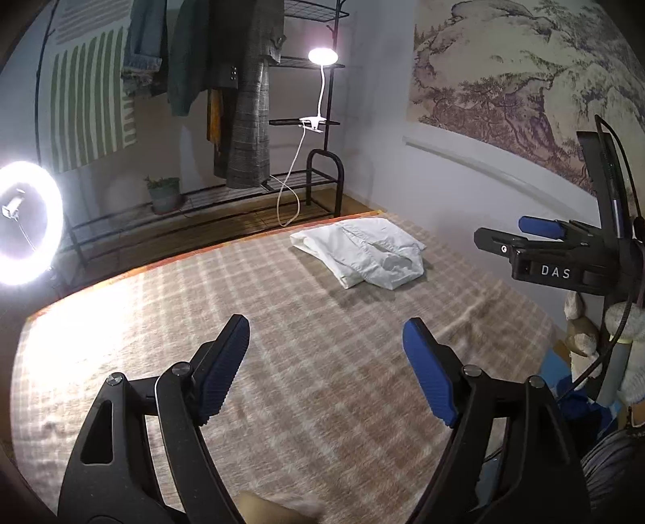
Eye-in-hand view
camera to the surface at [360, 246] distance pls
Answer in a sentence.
It's about 20.7 in away.
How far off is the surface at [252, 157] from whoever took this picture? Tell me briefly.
Roughly 32.9 in.
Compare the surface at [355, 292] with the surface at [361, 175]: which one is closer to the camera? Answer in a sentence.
It's the surface at [355, 292].
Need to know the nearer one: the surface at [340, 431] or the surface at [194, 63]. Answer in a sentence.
The surface at [340, 431] sits closer.
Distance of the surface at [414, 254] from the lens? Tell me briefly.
Around 20.7 in.
